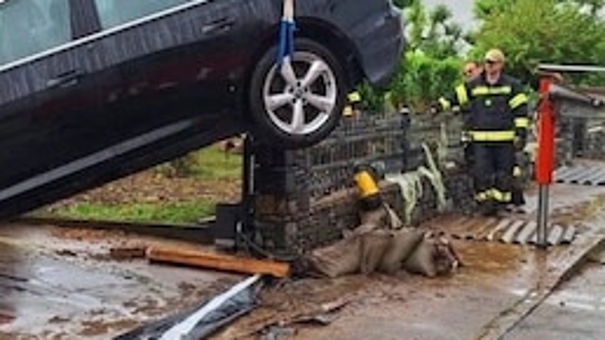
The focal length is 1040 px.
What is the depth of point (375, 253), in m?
7.551
